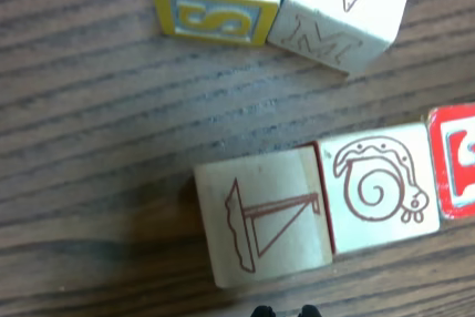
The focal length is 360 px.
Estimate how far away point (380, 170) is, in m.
0.091
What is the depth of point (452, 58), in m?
0.127
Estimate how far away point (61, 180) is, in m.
0.105
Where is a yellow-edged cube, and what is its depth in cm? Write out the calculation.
Pixel: (218, 20)
Edges: (161, 22), (272, 22)
Size in the image = 272 - 161 = 111 px
Actual size ≈ 3.1 cm
Distance = focal length * actual size / size in the image = 360 * 3.1 / 111 = 10.1 cm
